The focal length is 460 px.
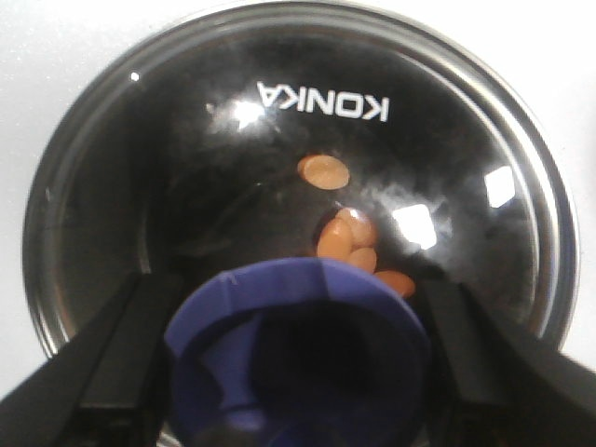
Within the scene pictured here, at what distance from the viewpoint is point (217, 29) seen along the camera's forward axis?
0.519ft

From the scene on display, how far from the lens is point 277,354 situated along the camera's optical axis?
0.089m

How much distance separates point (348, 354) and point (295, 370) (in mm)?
11

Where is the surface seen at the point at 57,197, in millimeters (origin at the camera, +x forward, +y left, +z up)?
(161, 84, 2)

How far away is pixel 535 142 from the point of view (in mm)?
145

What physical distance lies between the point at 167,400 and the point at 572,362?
0.239 ft

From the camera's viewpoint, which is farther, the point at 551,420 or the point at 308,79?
the point at 308,79

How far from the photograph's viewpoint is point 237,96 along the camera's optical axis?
0.169 m

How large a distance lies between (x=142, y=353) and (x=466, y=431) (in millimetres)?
58

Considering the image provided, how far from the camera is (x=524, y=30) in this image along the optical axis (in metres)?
0.243

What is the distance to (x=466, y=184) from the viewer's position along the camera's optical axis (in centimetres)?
15.8

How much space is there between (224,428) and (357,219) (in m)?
0.113

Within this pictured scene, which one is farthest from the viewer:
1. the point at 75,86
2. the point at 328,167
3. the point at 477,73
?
the point at 75,86

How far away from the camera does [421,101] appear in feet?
0.537

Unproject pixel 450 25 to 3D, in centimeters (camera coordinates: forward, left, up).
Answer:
(24.0, -7.9, 9.2)

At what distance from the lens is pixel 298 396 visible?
9.1cm

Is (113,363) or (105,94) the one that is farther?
(105,94)

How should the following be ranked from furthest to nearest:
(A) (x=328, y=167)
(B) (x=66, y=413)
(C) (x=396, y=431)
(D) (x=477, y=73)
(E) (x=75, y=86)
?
1. (E) (x=75, y=86)
2. (A) (x=328, y=167)
3. (D) (x=477, y=73)
4. (C) (x=396, y=431)
5. (B) (x=66, y=413)

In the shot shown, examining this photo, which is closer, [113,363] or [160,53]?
[113,363]

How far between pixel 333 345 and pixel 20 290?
224 millimetres

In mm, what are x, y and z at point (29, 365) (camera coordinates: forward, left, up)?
(253, 148, -89)

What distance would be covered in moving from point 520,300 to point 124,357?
0.138 m

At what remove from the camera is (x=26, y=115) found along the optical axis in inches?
9.27
